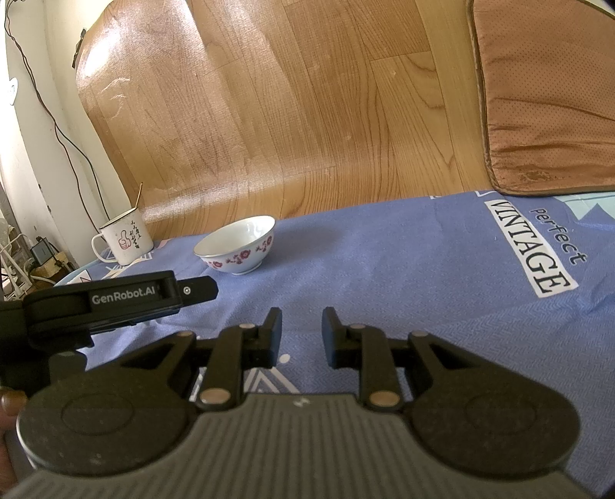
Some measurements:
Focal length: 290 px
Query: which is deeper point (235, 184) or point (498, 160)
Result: Point (235, 184) lies farther out.
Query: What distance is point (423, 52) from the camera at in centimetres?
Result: Around 29.1 cm.
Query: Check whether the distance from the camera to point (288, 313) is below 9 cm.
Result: no
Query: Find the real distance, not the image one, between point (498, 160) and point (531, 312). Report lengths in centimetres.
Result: Approximately 27.5 cm.
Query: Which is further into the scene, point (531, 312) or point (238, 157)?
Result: My answer is point (238, 157).
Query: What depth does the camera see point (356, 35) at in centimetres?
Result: 30.6 cm.
